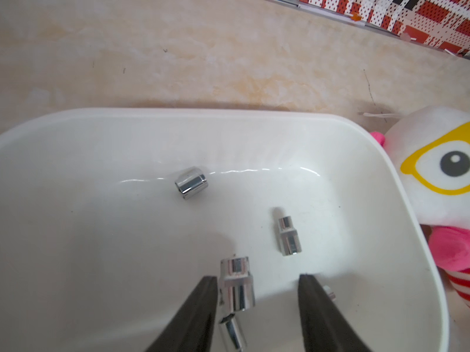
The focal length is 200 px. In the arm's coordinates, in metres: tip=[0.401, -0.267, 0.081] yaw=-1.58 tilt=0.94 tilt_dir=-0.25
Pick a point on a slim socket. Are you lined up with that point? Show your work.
Slim socket: at (232, 332)
Spot straight below the gripper: (230, 280)
Error right in the picture: about 0.002 m
Error up in the picture: about -0.030 m
Picture right, in the arm's axes = (cos(yaw), sin(yaw)) = (cos(-1.58), sin(-1.58)) = (-0.009, -1.000)
Picture up, in the arm's axes = (-sin(yaw), cos(yaw)) = (1.000, -0.009)
Move = error right * picture right + error up * picture up = 0.002 * (-0.009, -1.000) + (-0.030) * (1.000, -0.009) = (-0.030, -0.002) m
Target = tip + move = (0.401, -0.267) + (-0.030, -0.002) = (0.371, -0.269) m
Distance to move = sqrt((-0.030)^2 + (-0.002)^2) = 0.030 m
Lined up (within 0.02 m)? 0.030 >= 0.02, so no
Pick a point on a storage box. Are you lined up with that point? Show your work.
Storage box: at (124, 137)
Spot straight below the gripper: (230, 280)
Error right in the picture: about -0.078 m
Error up in the picture: about 0.076 m
Picture right, in the arm's axes = (cos(yaw), sin(yaw)) = (cos(-1.58), sin(-1.58)) = (-0.009, -1.000)
Picture up, in the arm's axes = (-sin(yaw), cos(yaw)) = (1.000, -0.009)
Move = error right * picture right + error up * picture up = -0.078 * (-0.009, -1.000) + 0.076 * (1.000, -0.009) = (0.077, 0.077) m
Target = tip + move = (0.401, -0.267) + (0.077, 0.077) = (0.478, -0.190) m
Distance to move = sqrt(0.077^2 + 0.077^2) = 0.109 m
Lined up (within 0.02 m)? 0.109 >= 0.02, so no
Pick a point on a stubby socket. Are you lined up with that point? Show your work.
Stubby socket: at (191, 182)
Spot straight below the gripper: (230, 280)
Error right in the picture: about -0.038 m
Error up in the picture: about 0.066 m
Picture right, in the arm's axes = (cos(yaw), sin(yaw)) = (cos(-1.58), sin(-1.58)) = (-0.009, -1.000)
Picture up, in the arm's axes = (-sin(yaw), cos(yaw)) = (1.000, -0.009)
Move = error right * picture right + error up * picture up = -0.038 * (-0.009, -1.000) + 0.066 * (1.000, -0.009) = (0.066, 0.037) m
Target = tip + move = (0.401, -0.267) + (0.066, 0.037) = (0.467, -0.230) m
Distance to move = sqrt(0.066^2 + 0.037^2) = 0.076 m
Lined up (within 0.02 m)? 0.076 >= 0.02, so no
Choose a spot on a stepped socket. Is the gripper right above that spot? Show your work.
Stepped socket: at (289, 236)
Spot straight below the gripper: (230, 280)
Error right in the picture: about 0.046 m
Error up in the picture: about 0.030 m
Picture right, in the arm's axes = (cos(yaw), sin(yaw)) = (cos(-1.58), sin(-1.58)) = (-0.009, -1.000)
Picture up, in the arm's axes = (-sin(yaw), cos(yaw)) = (1.000, -0.009)
Move = error right * picture right + error up * picture up = 0.046 * (-0.009, -1.000) + 0.030 * (1.000, -0.009) = (0.030, -0.046) m
Target = tip + move = (0.401, -0.267) + (0.030, -0.046) = (0.431, -0.313) m
Distance to move = sqrt(0.030^2 + (-0.046)^2) = 0.055 m
Lined up (within 0.02 m)? 0.055 >= 0.02, so no
